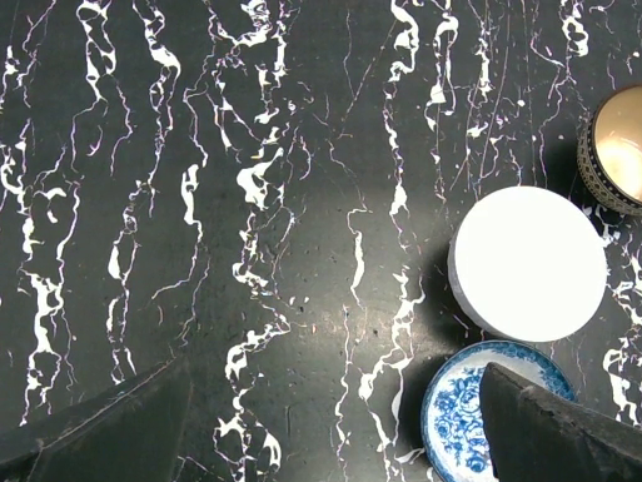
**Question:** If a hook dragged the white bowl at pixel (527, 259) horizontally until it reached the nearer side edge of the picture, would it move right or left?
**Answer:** right

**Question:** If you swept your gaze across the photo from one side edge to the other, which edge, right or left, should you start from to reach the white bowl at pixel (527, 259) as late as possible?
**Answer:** left

